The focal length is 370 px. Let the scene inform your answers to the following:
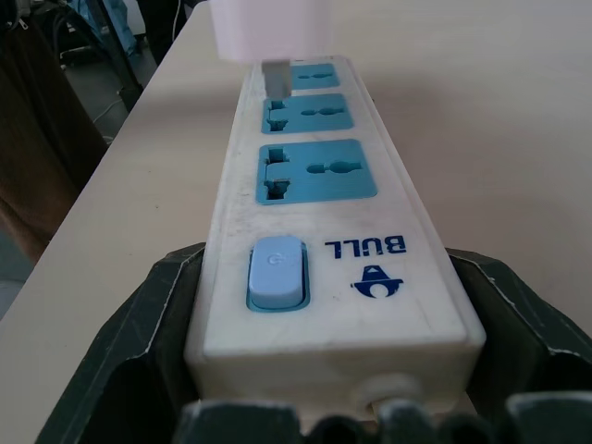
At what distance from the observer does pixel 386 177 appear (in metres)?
0.097

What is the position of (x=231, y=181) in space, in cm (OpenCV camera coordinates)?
(-1.6, -1.1, 10.1)

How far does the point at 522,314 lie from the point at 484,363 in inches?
0.50

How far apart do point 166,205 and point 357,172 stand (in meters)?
0.116

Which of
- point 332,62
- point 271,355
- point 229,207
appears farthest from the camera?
point 332,62

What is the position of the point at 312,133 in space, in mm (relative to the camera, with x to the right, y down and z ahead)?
(7, -28, 117)

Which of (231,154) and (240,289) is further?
(231,154)

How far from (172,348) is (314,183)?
54 millimetres

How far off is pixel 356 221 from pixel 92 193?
0.171 m

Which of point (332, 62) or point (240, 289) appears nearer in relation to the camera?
point (240, 289)

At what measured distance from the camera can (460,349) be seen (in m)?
0.064

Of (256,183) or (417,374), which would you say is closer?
(417,374)

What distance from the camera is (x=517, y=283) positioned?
6.8 cm

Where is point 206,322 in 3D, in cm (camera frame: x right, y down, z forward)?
(-1.6, 1.9, 6.8)

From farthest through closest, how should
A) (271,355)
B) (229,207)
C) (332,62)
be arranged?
(332,62) → (229,207) → (271,355)

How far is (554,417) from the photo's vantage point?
47mm

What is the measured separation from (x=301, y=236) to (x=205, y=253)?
0.072 feet

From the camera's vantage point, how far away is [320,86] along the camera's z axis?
14.7 cm

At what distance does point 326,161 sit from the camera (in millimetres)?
104

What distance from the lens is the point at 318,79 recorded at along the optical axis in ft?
0.506

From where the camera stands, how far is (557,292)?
11.6 centimetres

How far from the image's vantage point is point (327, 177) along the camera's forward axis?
0.322ft
